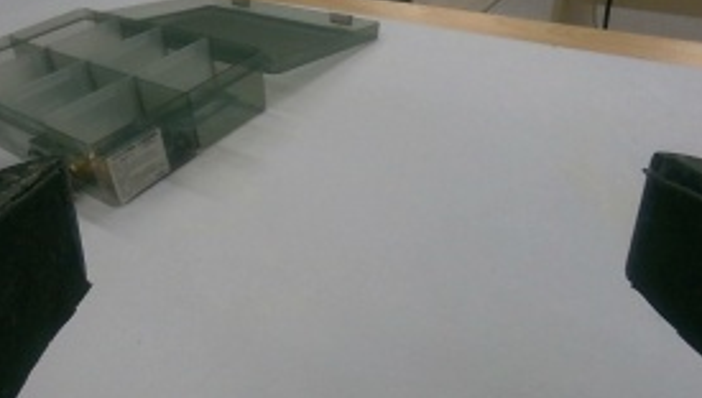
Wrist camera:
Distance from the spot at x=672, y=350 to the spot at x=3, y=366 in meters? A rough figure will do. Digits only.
0.21

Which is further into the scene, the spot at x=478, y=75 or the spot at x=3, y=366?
spot at x=478, y=75

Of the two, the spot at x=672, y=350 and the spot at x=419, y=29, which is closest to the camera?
spot at x=672, y=350

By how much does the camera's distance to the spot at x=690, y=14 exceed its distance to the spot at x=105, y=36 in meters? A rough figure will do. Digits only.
0.91

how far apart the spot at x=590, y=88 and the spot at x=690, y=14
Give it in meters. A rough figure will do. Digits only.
1.18

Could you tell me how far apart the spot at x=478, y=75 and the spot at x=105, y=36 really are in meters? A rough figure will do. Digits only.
0.28

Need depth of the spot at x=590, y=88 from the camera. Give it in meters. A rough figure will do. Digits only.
0.37

